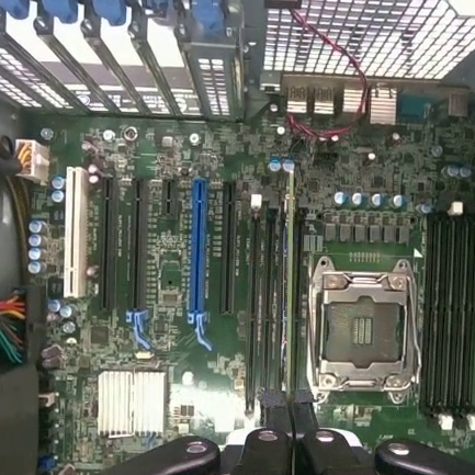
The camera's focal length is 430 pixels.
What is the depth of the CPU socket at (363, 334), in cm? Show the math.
Physical span ≈ 8.2 cm
Endpoints: (362, 389), (366, 272)
Span in the image = √((366 − 362)² + (389 − 272)²) = 117 px
Distance = focal length × physical span / span in the image = 430 × 8.2 / 117 = 30.1 cm
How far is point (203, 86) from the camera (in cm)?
23.7
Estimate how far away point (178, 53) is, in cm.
20.2
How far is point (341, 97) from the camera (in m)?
0.28
